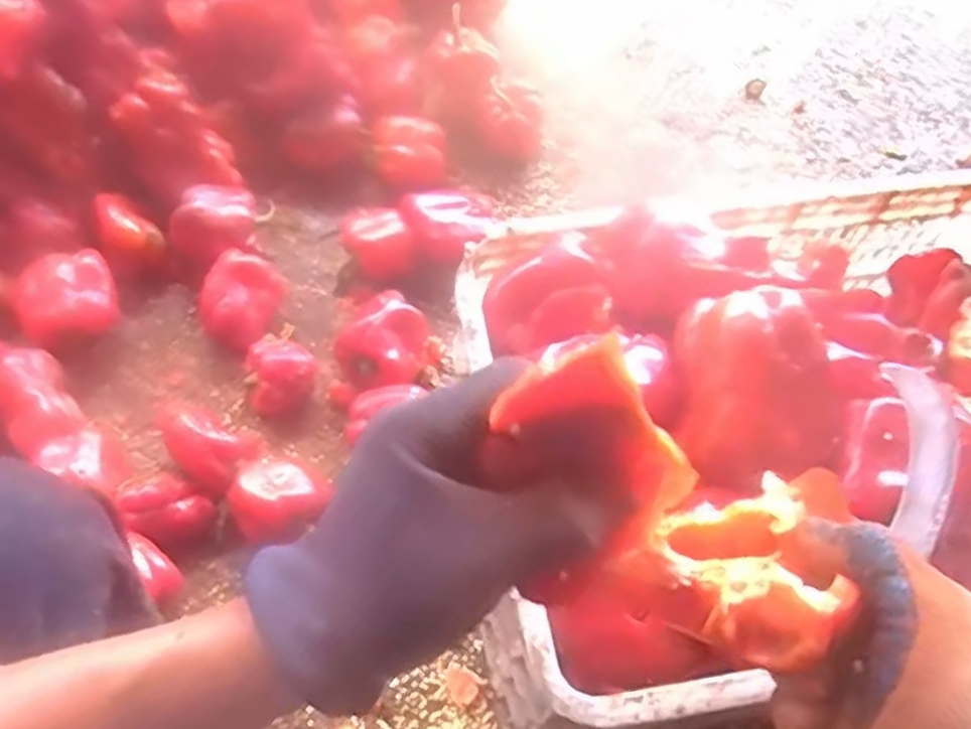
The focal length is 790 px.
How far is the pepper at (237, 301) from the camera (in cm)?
81.4
